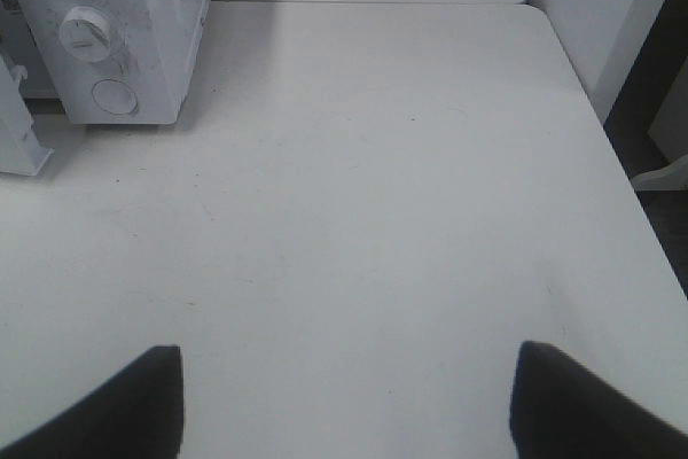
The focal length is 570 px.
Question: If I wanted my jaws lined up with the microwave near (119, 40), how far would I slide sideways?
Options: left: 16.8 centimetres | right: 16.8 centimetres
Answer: left: 16.8 centimetres

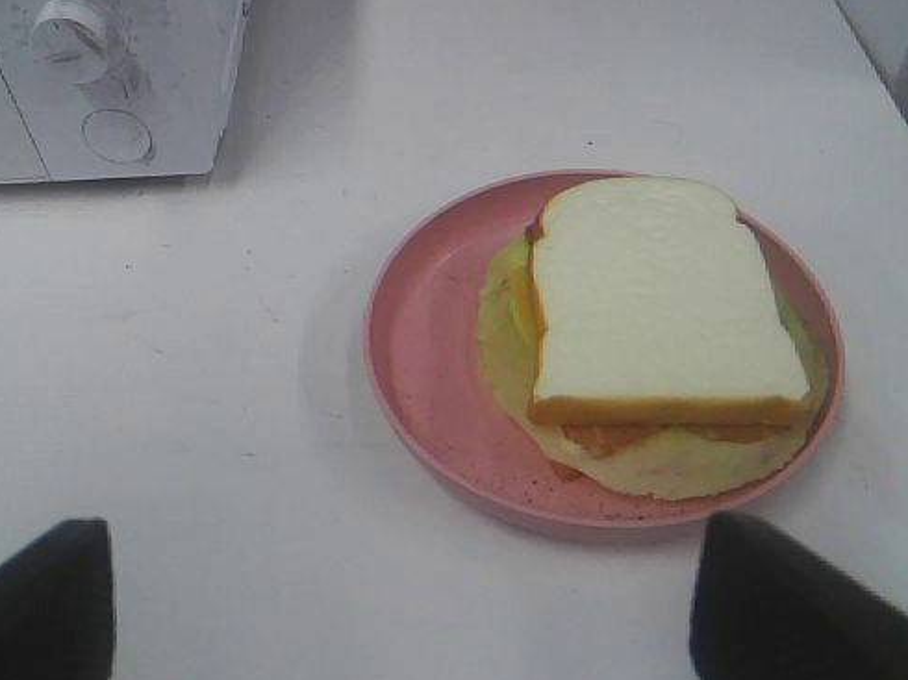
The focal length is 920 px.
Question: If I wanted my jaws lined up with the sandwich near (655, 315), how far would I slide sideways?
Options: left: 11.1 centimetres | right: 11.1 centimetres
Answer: right: 11.1 centimetres

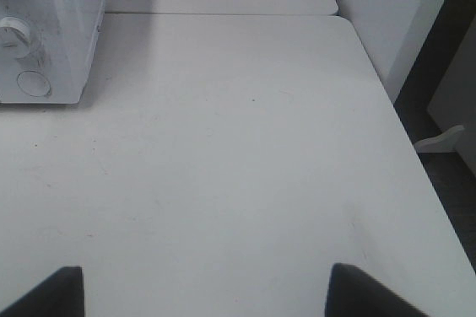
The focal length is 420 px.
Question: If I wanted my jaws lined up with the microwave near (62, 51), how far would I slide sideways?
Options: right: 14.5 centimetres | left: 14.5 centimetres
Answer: left: 14.5 centimetres

